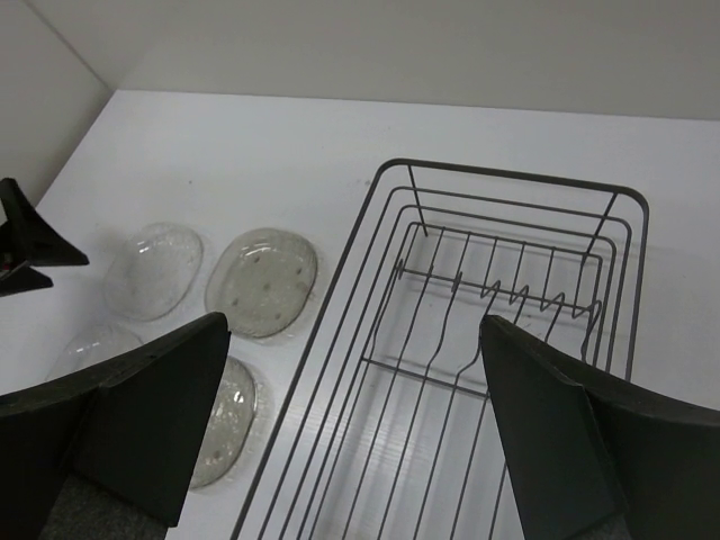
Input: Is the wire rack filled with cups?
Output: No, it's empty.
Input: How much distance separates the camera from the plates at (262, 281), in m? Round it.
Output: 0.56
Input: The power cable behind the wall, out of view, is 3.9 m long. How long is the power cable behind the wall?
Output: 3.9 m
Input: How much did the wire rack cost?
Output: The photo can't show what the rack cost.
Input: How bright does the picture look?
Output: The lighting is fairly dim and greyish, though things can still be made out.
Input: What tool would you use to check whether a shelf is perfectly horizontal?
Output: A spirit level
